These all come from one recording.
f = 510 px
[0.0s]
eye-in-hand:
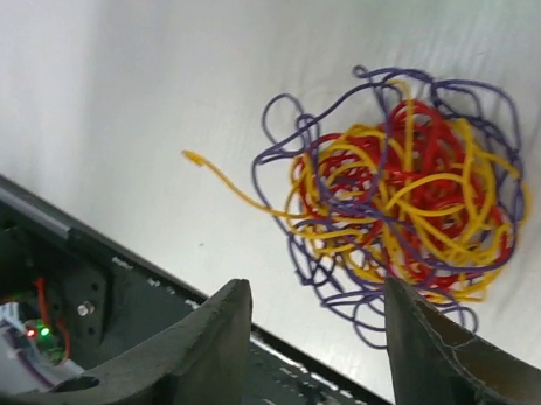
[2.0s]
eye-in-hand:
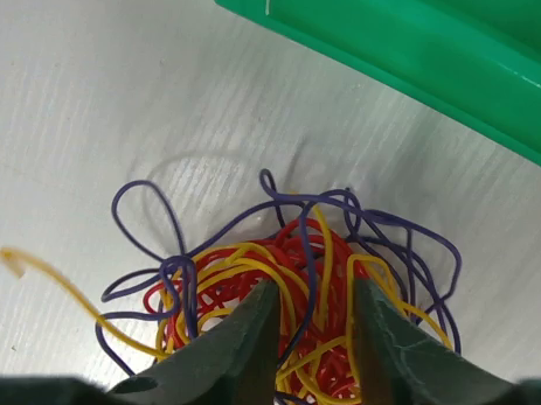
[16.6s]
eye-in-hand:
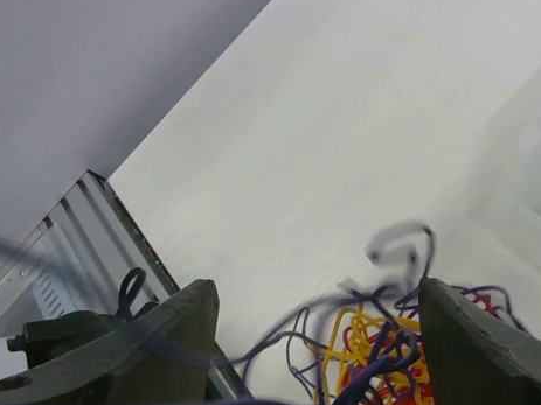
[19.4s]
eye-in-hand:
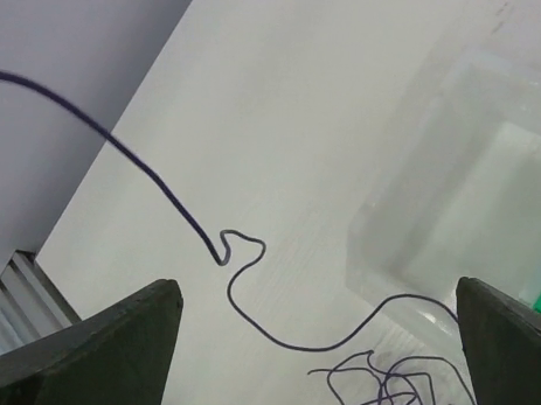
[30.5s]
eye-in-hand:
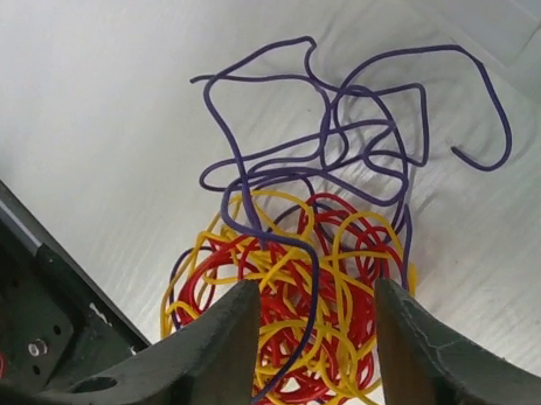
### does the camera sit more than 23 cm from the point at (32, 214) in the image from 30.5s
Yes.

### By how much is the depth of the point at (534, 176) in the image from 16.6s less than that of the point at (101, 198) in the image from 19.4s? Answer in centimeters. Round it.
28 cm.

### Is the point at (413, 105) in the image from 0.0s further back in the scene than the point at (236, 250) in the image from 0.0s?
No.

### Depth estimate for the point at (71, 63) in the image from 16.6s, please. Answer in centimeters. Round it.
Roughly 54 cm.

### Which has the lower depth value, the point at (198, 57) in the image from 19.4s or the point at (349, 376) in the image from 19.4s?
The point at (349, 376) in the image from 19.4s.

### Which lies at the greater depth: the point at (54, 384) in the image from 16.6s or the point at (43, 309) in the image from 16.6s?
The point at (43, 309) in the image from 16.6s.

